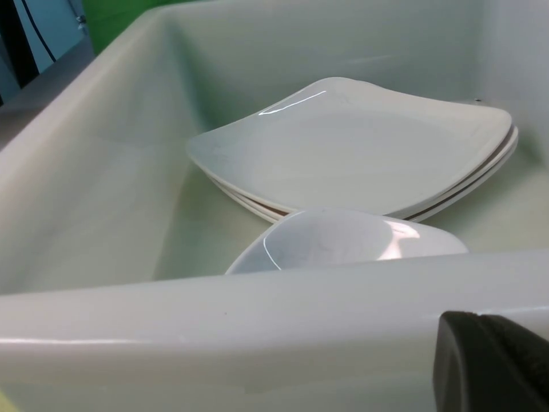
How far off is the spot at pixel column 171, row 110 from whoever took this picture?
around 51cm

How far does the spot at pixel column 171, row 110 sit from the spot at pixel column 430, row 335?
around 42cm

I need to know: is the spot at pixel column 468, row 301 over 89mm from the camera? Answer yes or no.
yes

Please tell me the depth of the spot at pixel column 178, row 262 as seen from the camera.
around 39cm

